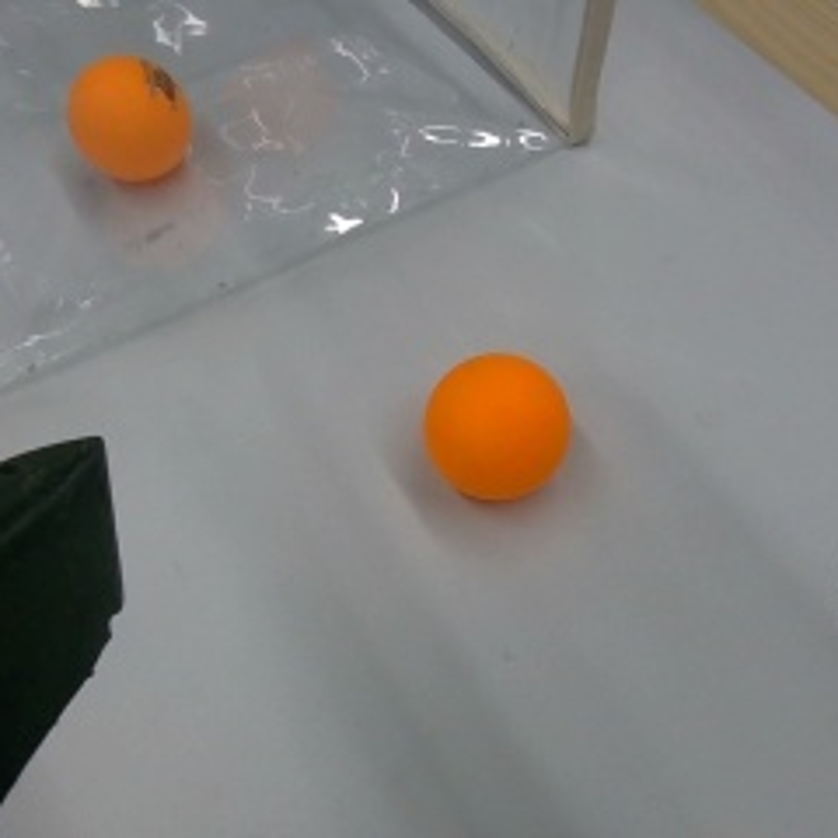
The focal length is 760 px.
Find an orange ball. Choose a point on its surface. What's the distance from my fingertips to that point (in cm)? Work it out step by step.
Where the fingertips would meet: at (477, 462), depth ~ 11.2 cm
Orange ball: at (497, 424), depth ~ 19.2 cm
Ahead = object depth - fingertip depth = 19.2 - 11.2 = 8.0 cm
Right of the fingertips ~ 1.1 cm
Down from the fingertips ~ -0.5 cm
Distance = sqrt(ahead**2 + right**2 + down**2) = sqrt(8.0**2 + 1.1**2 + (-0.5)**2) = 8.1 cm
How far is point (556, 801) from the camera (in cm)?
18.0
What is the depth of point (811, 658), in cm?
19.8
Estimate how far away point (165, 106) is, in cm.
25.4
